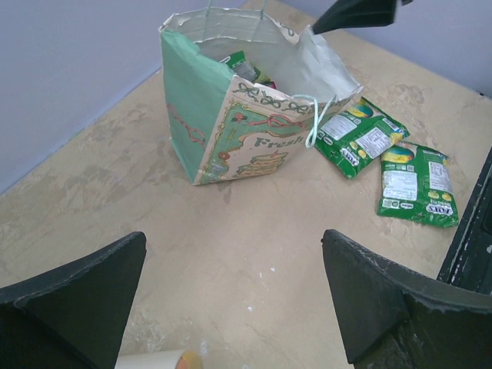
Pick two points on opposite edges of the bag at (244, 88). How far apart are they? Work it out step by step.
True span ≈ 27.2 cm
Edges: (166, 101), (347, 72)
Span in pixels = √((347 − 166)² + (101 − 72)²) = 183 px
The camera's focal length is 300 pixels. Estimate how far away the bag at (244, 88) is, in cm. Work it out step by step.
Depth = focal length × true span / span in pixels = 300 × 27.2 / 183 = 44.6 cm
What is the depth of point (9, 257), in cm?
48.8
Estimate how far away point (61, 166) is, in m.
0.570
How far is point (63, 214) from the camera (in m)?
0.525
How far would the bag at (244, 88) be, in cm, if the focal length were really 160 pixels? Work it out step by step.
Depth = focal length × true span / span in pixels = 160 × 27.2 / 183 = 23.8 cm
